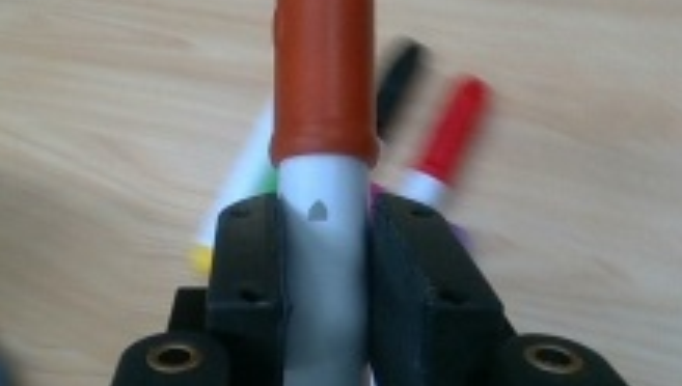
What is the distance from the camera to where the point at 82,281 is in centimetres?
27.8

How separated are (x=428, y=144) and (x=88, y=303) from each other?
15.3 cm

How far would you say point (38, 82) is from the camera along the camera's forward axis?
33.1 cm

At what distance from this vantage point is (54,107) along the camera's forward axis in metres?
0.321

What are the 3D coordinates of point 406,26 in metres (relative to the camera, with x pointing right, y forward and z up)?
(0.027, 0.303, 0.072)

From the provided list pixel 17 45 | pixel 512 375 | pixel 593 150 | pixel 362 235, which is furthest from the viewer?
pixel 17 45

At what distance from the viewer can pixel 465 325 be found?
0.254 feet

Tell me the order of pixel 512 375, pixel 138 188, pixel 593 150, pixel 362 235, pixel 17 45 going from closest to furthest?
pixel 512 375 < pixel 362 235 < pixel 593 150 < pixel 138 188 < pixel 17 45

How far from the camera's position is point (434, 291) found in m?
0.079

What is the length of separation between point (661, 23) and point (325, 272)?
0.773 feet

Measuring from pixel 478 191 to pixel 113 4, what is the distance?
0.210 m

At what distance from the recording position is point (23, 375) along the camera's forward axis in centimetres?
26.4

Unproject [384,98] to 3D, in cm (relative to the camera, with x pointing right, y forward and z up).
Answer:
(1.6, 27.5, 3.7)

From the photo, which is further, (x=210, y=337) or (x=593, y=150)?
(x=593, y=150)

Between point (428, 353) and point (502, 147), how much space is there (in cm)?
20.3

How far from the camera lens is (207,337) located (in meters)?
0.075

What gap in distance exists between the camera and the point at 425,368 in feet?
0.256

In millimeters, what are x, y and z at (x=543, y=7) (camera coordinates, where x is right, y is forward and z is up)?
(82, 294, 76)

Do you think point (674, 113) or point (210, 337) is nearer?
point (210, 337)

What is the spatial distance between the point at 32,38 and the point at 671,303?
31.6 centimetres

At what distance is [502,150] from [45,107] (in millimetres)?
216

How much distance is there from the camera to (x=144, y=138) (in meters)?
0.304

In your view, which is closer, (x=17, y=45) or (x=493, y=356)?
(x=493, y=356)
